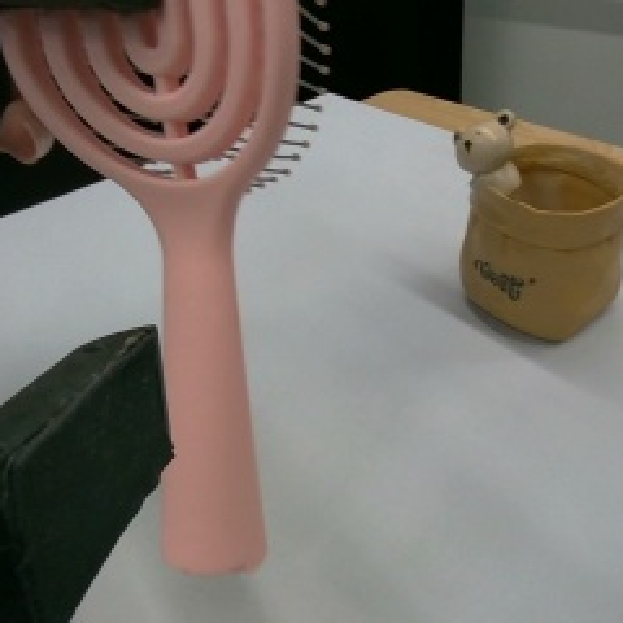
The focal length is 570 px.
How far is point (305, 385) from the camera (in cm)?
28.8
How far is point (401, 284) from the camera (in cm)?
34.5
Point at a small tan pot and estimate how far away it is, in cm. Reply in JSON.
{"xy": [546, 234], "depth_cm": 25.1}
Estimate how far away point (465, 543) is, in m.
0.21
